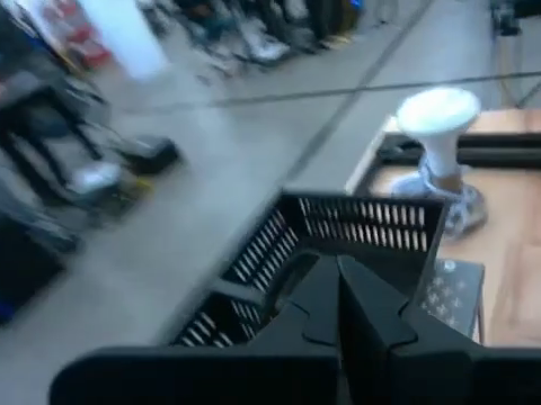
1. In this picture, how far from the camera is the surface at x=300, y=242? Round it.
about 0.4 metres
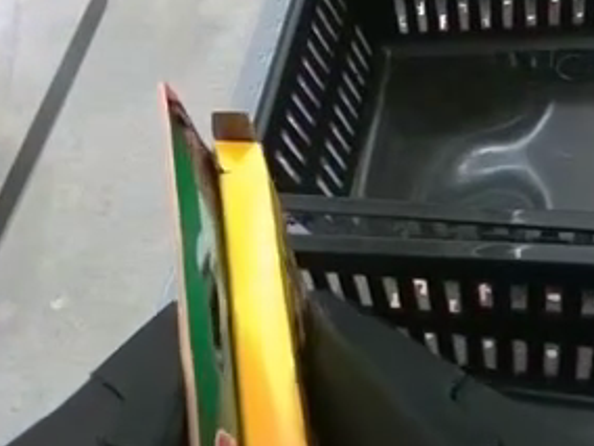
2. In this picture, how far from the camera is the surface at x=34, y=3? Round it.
about 2.1 metres
